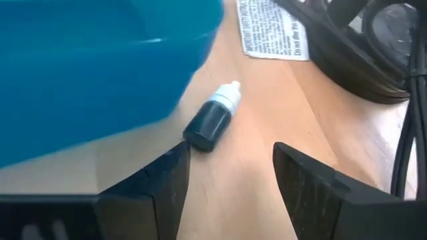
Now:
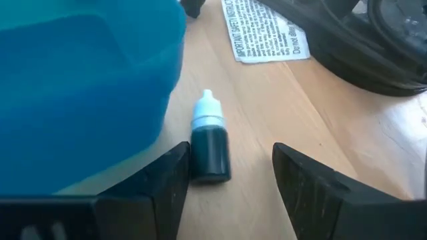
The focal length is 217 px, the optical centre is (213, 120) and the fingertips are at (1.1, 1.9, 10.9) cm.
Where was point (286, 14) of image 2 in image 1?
[293, 19]
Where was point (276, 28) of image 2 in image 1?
[282, 31]
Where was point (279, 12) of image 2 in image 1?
[287, 17]
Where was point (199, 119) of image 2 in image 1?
[212, 96]
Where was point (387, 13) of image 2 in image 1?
[378, 29]
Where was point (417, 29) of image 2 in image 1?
[401, 46]
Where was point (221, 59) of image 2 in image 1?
[231, 51]
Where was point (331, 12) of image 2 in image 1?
[333, 22]
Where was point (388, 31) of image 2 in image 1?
[377, 44]
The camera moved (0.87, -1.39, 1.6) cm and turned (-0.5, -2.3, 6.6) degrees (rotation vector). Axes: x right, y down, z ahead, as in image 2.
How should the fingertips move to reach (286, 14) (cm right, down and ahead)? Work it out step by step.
In image 1: (293, 19)
Lens distortion: small
Corrected for the turn = (293, 19) rotated by (0.5, 2.3, -6.6) degrees = (291, 6)
Shift in y = 6 − 14 = -8 px, too small to triangulate
Estimated depth ≈ 16.0 cm
Right of the camera = (x − centre x) × depth / focal length = (286 − 213) × 16.0 / 217 = 5.4 cm
Down from the camera = (y − centre y) × depth / focal length = (14 − 120) × 16.0 / 217 = -7.8 cm
From the fingertips = (right, down, depth) − fingertips = (5.4, -7.8, 16.0) − (1.1, 1.9, 10.9) = (4.3, -9.7, 5.1) cm
Would the fingertips close on that exact spot? no
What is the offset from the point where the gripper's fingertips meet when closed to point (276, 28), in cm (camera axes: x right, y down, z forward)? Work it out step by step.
In image 1: (282, 31)
Lens distortion: small
Corrected for the turn = (282, 31) rotated by (0.5, 2.3, -6.6) degrees = (281, 20)
Shift in y = 20 − 28 = -8 px, too small to triangulate
Estimated depth ≈ 15.7 cm
Right of the camera = (x − centre x) × depth / focal length = (276 − 213) × 15.7 / 217 = 4.6 cm
Down from the camera = (y − centre y) × depth / focal length = (28 − 120) × 15.7 / 217 = -6.7 cm
From the fingertips = (right, down, depth) − fingertips = (4.6, -6.7, 15.7) − (1.1, 1.9, 10.9) = (3.5, -8.6, 4.8) cm
Would the fingertips close on that exact spot? no
